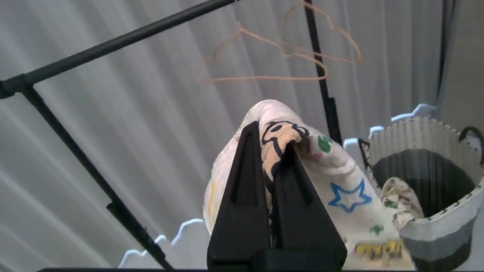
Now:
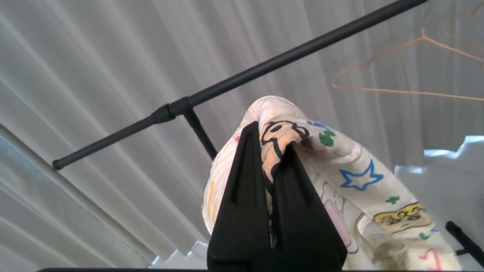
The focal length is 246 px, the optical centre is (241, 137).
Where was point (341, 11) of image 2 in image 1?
[222, 27]
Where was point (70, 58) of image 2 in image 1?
out of view
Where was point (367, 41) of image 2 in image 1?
[249, 55]
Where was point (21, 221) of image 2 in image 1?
out of view
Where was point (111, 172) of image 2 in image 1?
out of view
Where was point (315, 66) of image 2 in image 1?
[206, 76]
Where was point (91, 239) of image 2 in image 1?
out of view
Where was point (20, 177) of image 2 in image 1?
out of view
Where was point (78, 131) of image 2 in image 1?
out of view
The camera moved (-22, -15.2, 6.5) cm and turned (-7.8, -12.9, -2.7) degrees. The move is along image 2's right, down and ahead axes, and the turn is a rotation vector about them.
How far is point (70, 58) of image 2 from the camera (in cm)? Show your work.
Match in image 1: out of view, so can't triangulate
Depth ≈ 98.1 cm
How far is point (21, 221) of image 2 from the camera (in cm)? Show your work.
Match in image 1: out of view, so can't triangulate
Depth ≈ 139.8 cm
